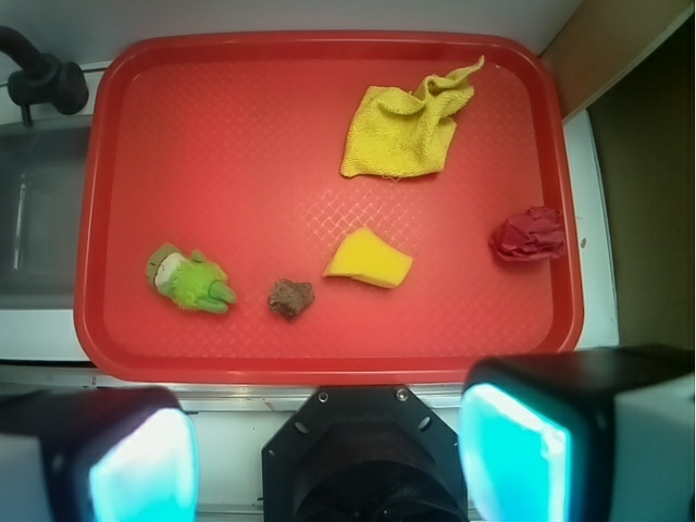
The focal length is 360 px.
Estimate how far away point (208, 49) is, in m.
0.307
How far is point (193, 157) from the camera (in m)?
0.304
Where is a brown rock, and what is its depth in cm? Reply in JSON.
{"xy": [289, 297], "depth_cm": 25.9}
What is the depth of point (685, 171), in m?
0.224
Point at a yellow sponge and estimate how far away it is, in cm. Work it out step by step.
Location: (371, 262)
Endpoints: (338, 247), (400, 283)
Apparent size = √((400 - 338)² + (283 - 247)²) = 72 px
Real size ≈ 5.3 cm
Depth = focal length · real size / apparent size = 360 · 5.3 / 72 = 26.5 cm
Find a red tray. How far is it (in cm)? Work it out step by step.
Location: (326, 66)
Endpoints: (83, 209), (572, 209)
Apparent size = 572 - 83 = 489 px
Real size ≈ 40.3 cm
Depth = focal length · real size / apparent size = 360 · 40.3 / 489 = 29.7 cm
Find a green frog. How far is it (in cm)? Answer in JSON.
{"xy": [189, 281], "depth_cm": 25.8}
